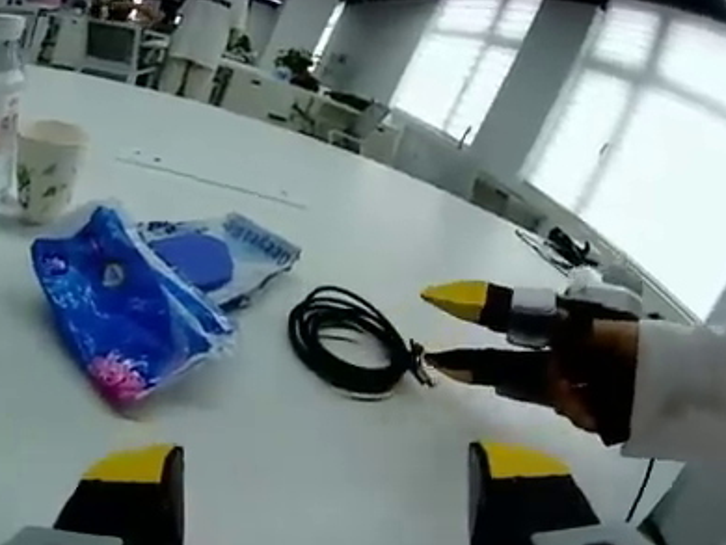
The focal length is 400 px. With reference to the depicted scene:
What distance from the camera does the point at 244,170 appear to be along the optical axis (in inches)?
24.01

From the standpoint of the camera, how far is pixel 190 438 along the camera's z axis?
0.19 metres

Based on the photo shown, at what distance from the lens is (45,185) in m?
0.24

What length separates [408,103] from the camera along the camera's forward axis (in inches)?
170.26

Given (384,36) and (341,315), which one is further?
(384,36)

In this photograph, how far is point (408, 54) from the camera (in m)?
4.45

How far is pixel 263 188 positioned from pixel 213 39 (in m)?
2.30

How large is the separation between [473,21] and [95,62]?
12.073 feet

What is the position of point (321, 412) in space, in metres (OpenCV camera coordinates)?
(-0.028, 0.097, 0.259)

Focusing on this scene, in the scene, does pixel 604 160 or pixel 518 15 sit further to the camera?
pixel 518 15

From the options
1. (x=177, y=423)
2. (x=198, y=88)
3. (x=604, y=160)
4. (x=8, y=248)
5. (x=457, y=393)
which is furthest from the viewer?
(x=198, y=88)

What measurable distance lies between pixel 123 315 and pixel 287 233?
0.929 feet

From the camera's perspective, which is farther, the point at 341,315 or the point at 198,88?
the point at 198,88

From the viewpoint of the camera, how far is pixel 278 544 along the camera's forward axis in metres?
0.16

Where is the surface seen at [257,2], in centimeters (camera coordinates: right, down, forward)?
(-153.9, -424.2, 492.8)

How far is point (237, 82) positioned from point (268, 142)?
240.4cm

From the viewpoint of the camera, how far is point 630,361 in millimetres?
225

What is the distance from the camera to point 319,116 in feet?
10.98

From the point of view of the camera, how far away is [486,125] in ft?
10.36

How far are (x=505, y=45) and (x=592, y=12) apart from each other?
3.451ft

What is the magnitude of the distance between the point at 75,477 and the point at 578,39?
3476 mm

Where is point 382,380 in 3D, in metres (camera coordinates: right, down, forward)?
(0.016, 0.086, 0.305)

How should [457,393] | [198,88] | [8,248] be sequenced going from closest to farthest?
[8,248] < [457,393] < [198,88]
